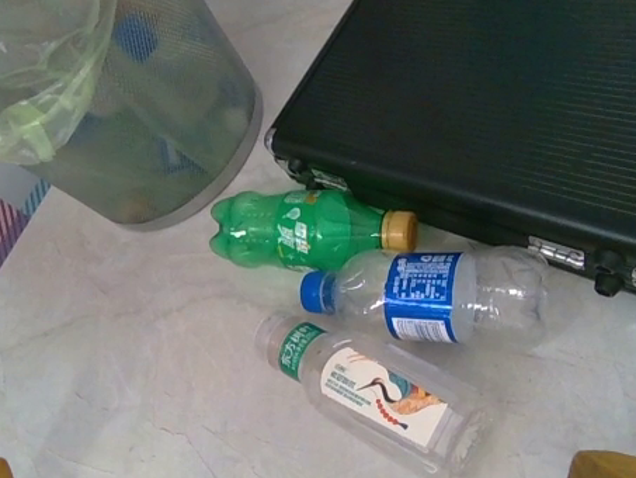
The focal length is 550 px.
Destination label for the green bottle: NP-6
From this vantage point, how far off is the gold-capped green bottle seen at x=295, y=231? Answer in m. Answer: around 0.392 m
What is the distance between the black case seen at x=511, y=79 and the gold-capped green bottle seen at x=295, y=231, measured point to point? Answer in m. Answer: around 0.171 m
How big is the depth gap between the black case seen at x=511, y=79 and the point seen at x=379, y=391? Answer in m. Answer: around 0.061 m
Report the depth value at the blue-labelled bottle seen at x=434, y=293. Answer in m. Answer: around 0.327 m
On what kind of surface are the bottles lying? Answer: A pale, marble-patterned surface
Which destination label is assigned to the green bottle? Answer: NP-6
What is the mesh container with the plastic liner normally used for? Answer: Holding rubbish
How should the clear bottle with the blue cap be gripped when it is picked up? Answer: It should be gripped gently around its body so that the thin plastic is not crushed.
